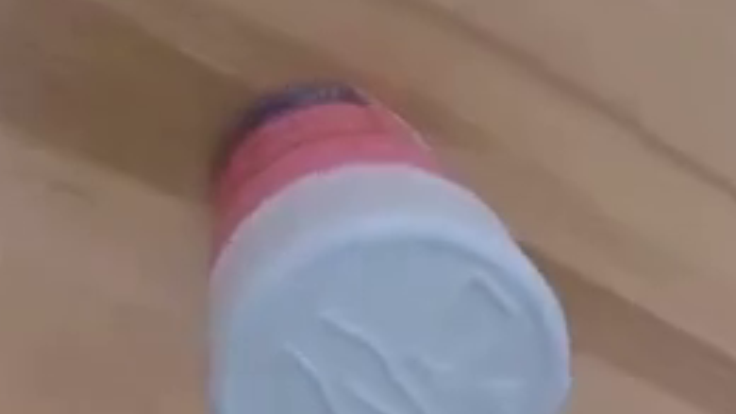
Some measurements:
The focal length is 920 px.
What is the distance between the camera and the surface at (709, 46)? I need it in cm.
17.7 cm.
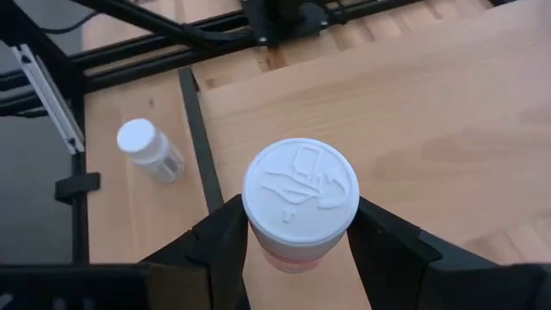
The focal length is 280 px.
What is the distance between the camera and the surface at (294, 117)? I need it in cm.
24.7 cm.
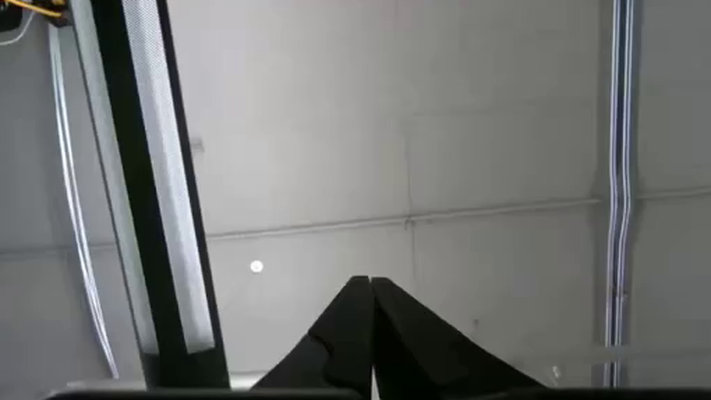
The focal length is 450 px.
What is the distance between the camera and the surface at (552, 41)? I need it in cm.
56.8 cm.
